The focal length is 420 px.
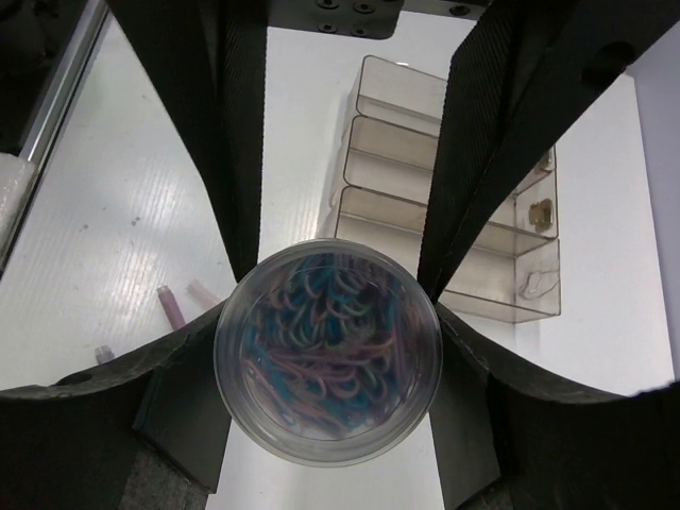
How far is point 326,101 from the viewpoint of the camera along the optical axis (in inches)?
18.62

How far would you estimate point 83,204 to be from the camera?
371 mm

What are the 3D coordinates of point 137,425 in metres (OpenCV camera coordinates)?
(-0.036, 0.030, 0.071)

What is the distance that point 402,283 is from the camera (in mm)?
111

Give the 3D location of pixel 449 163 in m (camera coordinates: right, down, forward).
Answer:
(0.028, -0.025, 0.117)

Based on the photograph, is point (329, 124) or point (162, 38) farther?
point (329, 124)

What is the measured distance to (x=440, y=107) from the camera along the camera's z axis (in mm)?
489

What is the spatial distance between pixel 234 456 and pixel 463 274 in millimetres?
283

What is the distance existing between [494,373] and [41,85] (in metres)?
0.474

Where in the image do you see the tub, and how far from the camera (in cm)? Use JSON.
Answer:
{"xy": [327, 356], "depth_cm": 11.1}

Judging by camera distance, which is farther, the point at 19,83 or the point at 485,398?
the point at 19,83

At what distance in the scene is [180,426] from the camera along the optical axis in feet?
0.293

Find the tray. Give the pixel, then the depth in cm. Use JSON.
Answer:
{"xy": [495, 270], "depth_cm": 46.3}

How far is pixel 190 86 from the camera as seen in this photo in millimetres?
79

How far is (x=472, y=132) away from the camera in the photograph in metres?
0.101

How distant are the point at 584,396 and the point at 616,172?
2.003 ft

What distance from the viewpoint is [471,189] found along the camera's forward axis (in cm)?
9.8

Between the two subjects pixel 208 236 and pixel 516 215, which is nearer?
pixel 208 236
